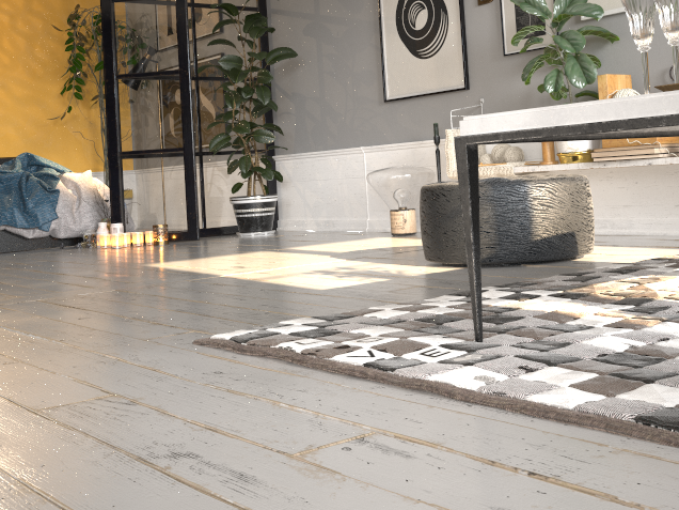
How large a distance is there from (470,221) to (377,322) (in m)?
0.49

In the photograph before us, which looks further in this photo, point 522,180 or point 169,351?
point 522,180

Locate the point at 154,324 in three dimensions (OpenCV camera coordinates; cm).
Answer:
(-54, 20, 282)

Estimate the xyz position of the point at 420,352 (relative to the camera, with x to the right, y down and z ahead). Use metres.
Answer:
(0.17, 0.20, 1.99)

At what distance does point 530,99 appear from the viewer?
5386 mm

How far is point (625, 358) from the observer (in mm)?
1830

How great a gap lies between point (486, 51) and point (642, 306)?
11.4ft

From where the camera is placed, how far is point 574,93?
5118 millimetres

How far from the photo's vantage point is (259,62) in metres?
7.51

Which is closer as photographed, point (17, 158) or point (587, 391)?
point (587, 391)

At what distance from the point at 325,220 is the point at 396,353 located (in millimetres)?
5157

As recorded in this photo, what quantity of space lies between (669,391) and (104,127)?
8236 mm

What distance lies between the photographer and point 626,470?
1.23m

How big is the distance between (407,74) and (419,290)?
10.7ft

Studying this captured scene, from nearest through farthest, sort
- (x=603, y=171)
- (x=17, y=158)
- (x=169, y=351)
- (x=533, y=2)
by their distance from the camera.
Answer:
(x=169, y=351) < (x=533, y=2) < (x=603, y=171) < (x=17, y=158)

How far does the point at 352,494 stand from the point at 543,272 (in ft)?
7.83

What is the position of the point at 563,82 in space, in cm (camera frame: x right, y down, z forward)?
(123, -94, 508)

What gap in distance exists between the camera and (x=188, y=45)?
261 inches

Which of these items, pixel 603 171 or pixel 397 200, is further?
pixel 397 200

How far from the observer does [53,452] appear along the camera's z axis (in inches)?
59.9

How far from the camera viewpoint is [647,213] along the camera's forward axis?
4839 mm

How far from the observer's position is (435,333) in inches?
86.7

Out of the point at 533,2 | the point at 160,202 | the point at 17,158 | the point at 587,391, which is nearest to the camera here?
the point at 587,391
